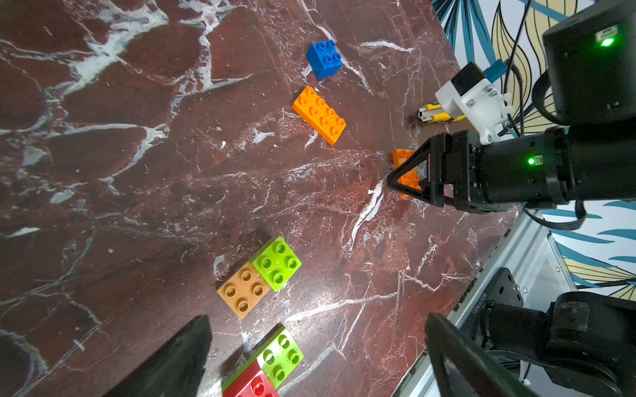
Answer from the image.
If this photo were turned upside down, which would then appear higher in it: the lime green brick @ (277, 262) or the small blue brick @ (323, 57)?
The lime green brick

Discarding the one that sits lower in the picture, which of the small blue brick @ (323, 57) or the lime green brick @ (277, 262) is kept?
The small blue brick

